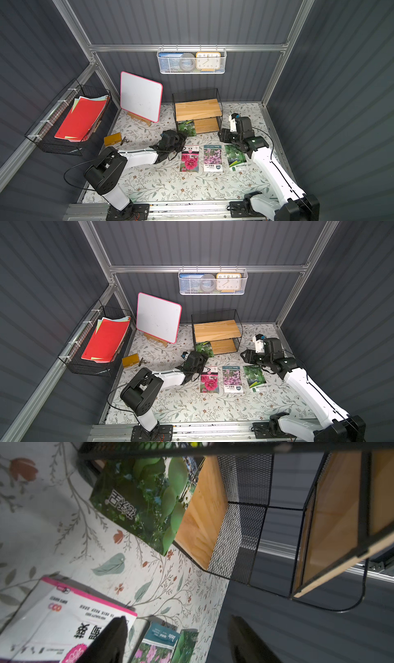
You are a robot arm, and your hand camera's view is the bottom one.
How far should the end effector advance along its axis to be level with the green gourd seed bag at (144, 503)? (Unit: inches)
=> 2.9
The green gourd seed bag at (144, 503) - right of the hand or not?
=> no
